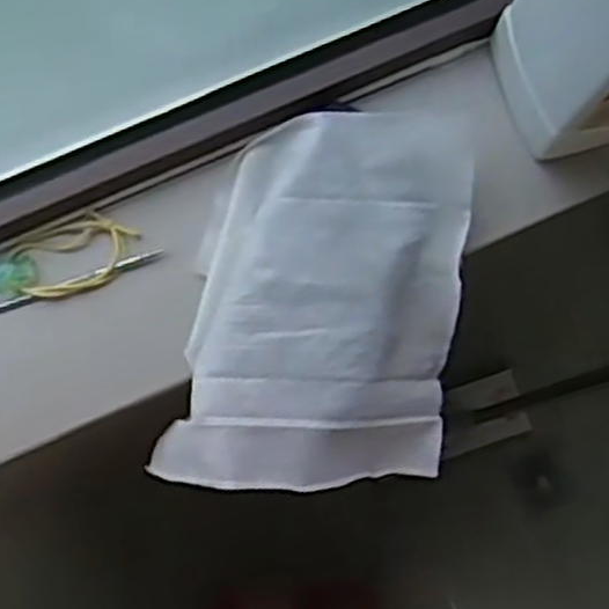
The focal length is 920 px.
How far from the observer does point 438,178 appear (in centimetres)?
47.5

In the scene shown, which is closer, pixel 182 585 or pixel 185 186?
pixel 185 186

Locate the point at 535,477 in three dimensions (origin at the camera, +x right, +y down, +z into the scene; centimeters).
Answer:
(36.6, 27.2, 147.5)

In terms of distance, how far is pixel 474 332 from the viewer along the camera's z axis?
5.039 ft

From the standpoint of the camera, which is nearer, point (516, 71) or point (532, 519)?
point (516, 71)

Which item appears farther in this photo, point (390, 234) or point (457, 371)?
point (457, 371)

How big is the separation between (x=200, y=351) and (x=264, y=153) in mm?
109

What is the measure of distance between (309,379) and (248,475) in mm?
55

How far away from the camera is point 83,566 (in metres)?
1.348

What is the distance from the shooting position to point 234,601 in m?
1.309

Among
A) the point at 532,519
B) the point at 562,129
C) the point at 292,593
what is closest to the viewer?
the point at 562,129

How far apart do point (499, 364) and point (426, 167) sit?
1067mm

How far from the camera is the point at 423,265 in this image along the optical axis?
0.483m

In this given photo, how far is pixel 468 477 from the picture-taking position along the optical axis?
1562 millimetres

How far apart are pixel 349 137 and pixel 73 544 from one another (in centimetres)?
103.8

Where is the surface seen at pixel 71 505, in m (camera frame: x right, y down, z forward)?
(-0.342, 0.293, 1.355)

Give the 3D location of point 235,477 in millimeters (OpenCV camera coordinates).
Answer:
(-33, 83, 447)

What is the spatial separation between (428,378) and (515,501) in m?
1.086

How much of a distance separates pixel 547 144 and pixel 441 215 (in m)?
0.067

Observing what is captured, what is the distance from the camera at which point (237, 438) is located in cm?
44.8

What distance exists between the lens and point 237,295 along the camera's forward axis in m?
0.468

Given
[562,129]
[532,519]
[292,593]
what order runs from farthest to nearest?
[532,519] → [292,593] → [562,129]

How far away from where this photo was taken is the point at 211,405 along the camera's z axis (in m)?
0.455
